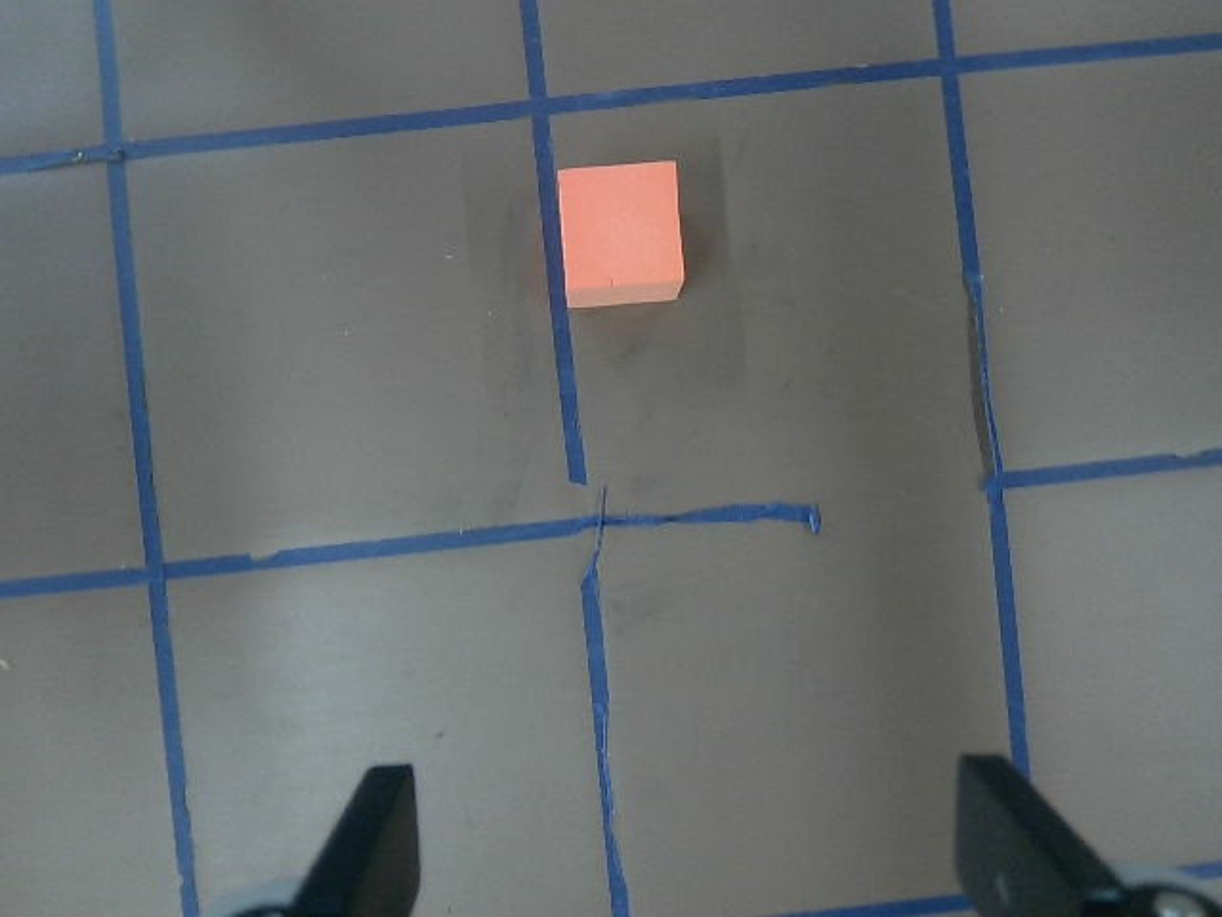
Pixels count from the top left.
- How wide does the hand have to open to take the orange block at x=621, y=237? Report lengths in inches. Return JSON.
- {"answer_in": 2.3}
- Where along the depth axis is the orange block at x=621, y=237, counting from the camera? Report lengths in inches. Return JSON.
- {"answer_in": 17.7}
